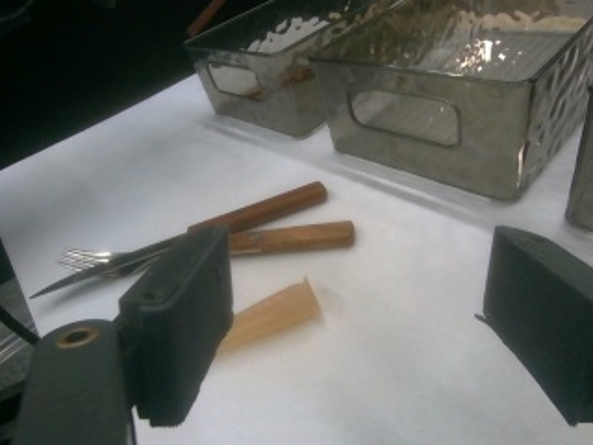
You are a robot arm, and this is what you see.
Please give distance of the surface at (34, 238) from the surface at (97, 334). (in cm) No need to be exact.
Looks like 34 cm.
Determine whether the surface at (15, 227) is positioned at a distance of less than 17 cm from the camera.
No.
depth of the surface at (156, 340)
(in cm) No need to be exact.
I'd say 7 cm.
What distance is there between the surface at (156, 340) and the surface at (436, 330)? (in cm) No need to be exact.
roughly 15 cm
